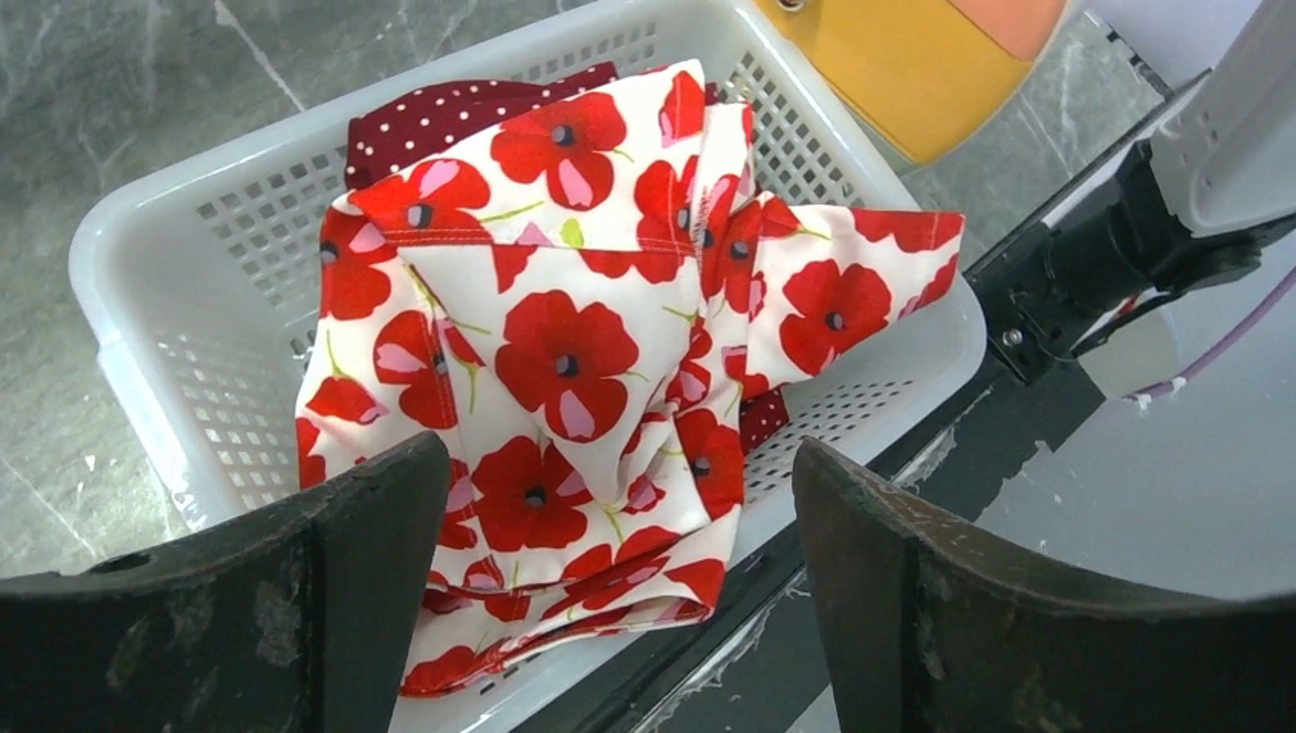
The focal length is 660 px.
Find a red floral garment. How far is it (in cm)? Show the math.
Position in the image: (555, 365)
Endpoints: (530, 114), (728, 559)
Apparent size = sqrt((728 - 530)**2 + (559 - 114)**2) = 487 px
True size ~ 20.0 cm
Distance from the camera = focal length * true size / apparent size = 660 * 20.0 / 487 = 27.1 cm
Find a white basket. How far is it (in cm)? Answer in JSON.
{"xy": [196, 245], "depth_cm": 29.0}
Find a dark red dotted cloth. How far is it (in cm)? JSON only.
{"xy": [443, 113], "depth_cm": 28.7}
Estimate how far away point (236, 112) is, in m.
0.394
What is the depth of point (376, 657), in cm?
11.1
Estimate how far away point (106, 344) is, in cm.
24.8
